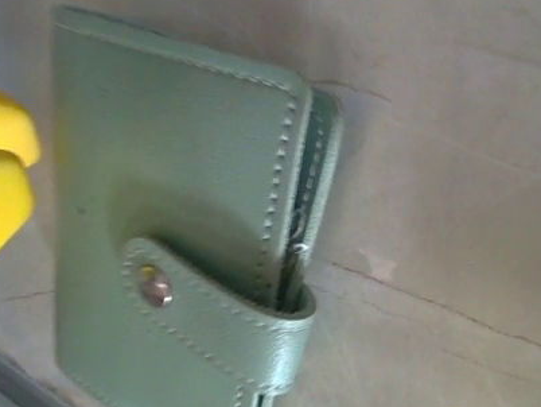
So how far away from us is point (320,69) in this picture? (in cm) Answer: 10.9 cm
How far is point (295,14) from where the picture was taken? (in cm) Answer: 11.1 cm
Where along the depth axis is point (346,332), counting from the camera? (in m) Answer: 0.118 m
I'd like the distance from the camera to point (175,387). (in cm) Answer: 13.2 cm
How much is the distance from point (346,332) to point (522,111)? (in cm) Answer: 6.0 cm
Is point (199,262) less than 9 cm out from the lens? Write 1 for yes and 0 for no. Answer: 0
